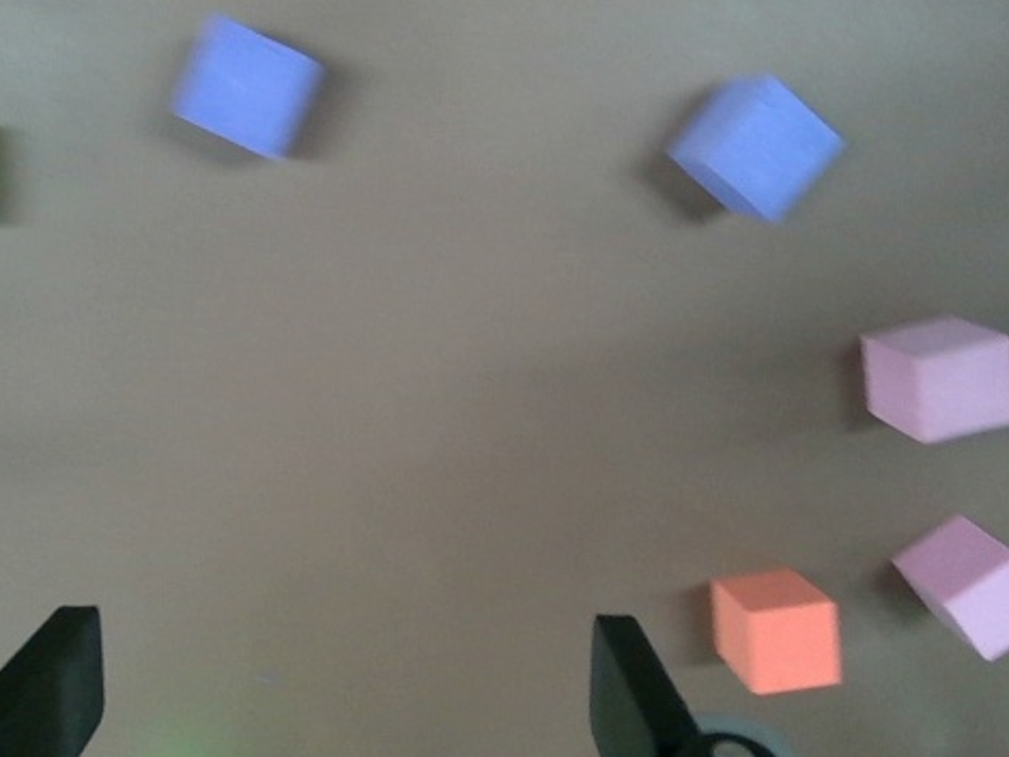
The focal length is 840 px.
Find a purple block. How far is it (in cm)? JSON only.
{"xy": [248, 89], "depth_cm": 46.0}
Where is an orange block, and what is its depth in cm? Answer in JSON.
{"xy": [773, 622], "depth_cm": 55.6}
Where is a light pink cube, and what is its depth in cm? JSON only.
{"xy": [964, 573], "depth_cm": 57.2}
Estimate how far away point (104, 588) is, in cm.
59.5
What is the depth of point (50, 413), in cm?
56.2
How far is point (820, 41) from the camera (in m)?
0.528
